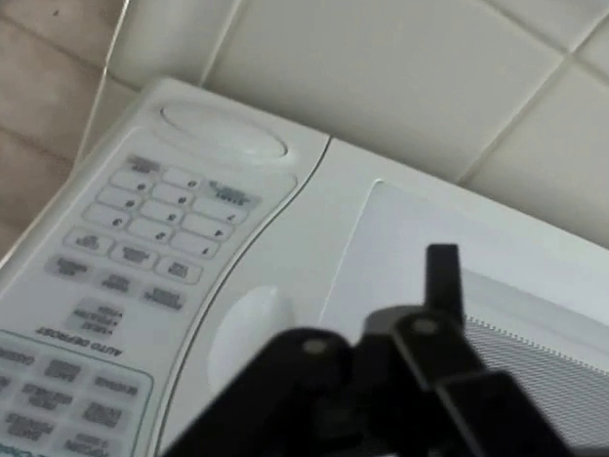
Identify the one closer to the camera: pixel (469, 121) or the handle @ (247, 329). The handle @ (247, 329)
Looking at this photo, what's the depth of pixel (454, 339)? No need to be exact. 5 in
Give the range difference of pixel (180, 311) relative to pixel (274, 378). No need to be exact. 7 in
Is it the case that pixel (337, 418) lies farther from the camera than pixel (148, 272)? No
Now find how far the handle @ (247, 329) is from pixel (148, 272). No need to be exact. 2 in
From where this photo was taken, how far away is pixel (421, 357)? No need to be exact. 4 in
